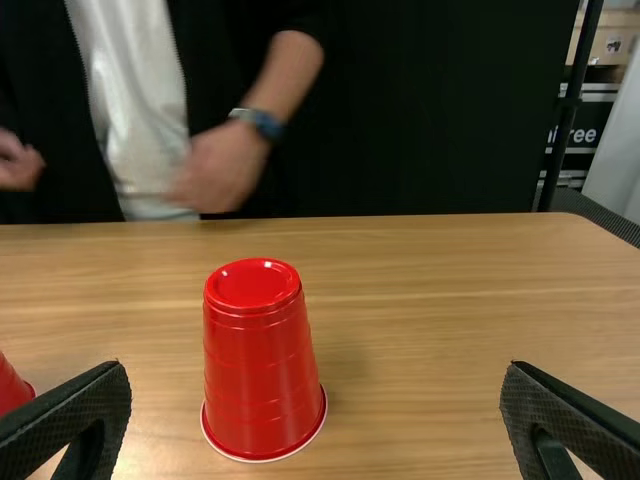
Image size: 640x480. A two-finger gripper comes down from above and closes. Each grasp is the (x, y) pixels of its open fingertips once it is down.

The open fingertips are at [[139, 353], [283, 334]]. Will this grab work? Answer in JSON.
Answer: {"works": false, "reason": "finger_hits_object"}

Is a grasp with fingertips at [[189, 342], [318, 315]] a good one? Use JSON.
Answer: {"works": true}

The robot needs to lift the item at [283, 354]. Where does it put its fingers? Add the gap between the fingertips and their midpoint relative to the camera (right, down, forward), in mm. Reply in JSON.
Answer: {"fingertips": [[187, 336], [322, 320]], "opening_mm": 88, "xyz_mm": [-37, 57, 254]}

